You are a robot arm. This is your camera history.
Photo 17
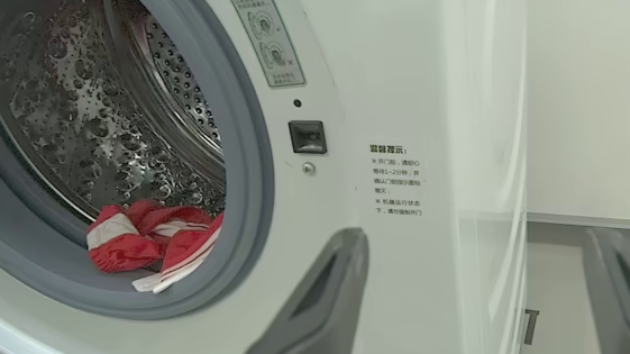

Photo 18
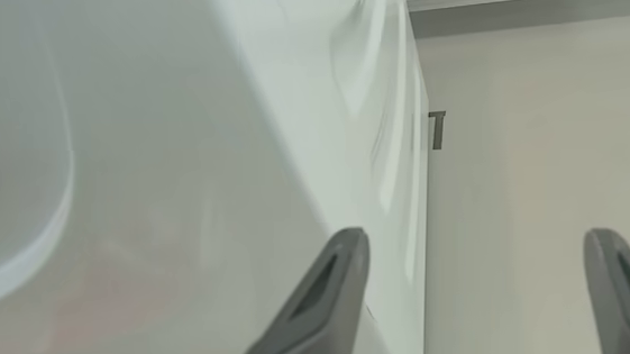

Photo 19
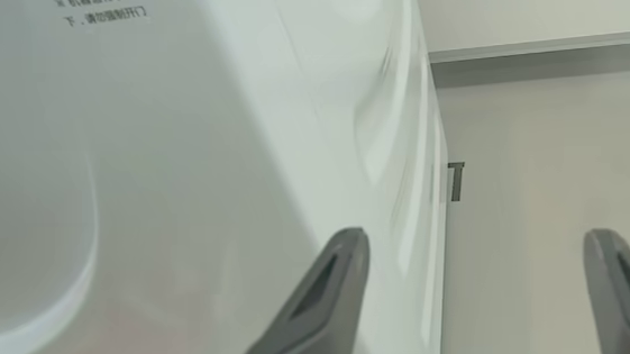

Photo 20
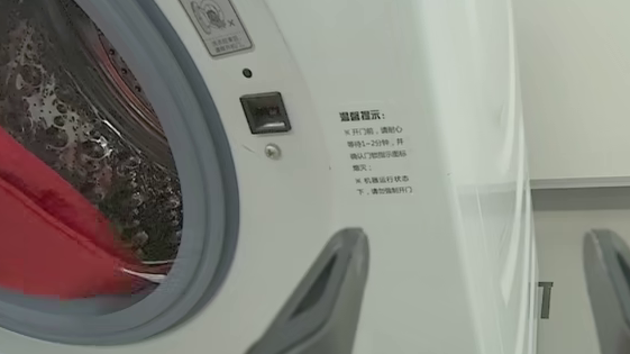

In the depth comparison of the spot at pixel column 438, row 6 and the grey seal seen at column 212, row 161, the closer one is the spot at pixel column 438, row 6.
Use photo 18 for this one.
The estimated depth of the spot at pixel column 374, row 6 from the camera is 50.9 cm.
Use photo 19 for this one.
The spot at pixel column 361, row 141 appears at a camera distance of 36.1 cm.
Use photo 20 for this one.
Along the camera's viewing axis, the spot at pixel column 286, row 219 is 33.0 cm out.
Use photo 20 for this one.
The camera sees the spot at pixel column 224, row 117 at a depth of 31.3 cm.
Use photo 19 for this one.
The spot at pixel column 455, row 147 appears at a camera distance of 81.6 cm.
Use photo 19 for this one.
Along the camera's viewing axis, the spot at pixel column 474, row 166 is 76.7 cm out.
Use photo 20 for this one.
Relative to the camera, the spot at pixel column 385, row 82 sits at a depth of 25.3 cm.
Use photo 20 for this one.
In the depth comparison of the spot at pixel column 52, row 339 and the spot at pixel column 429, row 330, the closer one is the spot at pixel column 429, row 330.
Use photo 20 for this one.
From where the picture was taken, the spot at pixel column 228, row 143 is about 32.1 cm away.
